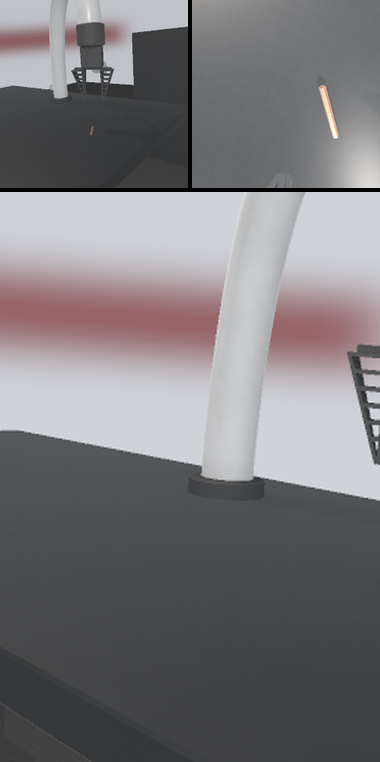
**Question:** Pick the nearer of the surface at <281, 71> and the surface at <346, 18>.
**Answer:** the surface at <346, 18>

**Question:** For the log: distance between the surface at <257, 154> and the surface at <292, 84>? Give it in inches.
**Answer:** 3.5 inches

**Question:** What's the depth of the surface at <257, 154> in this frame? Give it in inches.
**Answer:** 8.9 inches

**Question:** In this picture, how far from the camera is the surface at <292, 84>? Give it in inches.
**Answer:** 6.9 inches

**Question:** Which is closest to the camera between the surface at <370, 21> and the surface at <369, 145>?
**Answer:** the surface at <370, 21>

